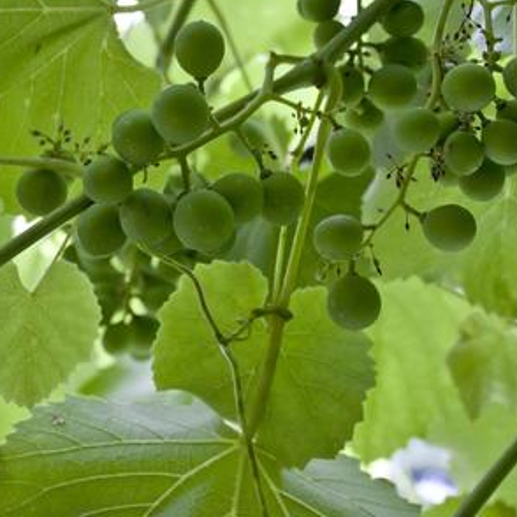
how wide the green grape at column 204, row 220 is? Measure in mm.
Roughly 14mm.

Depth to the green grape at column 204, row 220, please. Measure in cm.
Roughly 44.6cm from the viewpoint.

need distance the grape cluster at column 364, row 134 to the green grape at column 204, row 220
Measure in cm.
It's about 7.4cm.

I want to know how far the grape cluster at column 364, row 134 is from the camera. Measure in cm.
The grape cluster at column 364, row 134 sits about 50.5cm away.

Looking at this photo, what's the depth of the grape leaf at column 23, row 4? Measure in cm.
It's 53.0cm away.

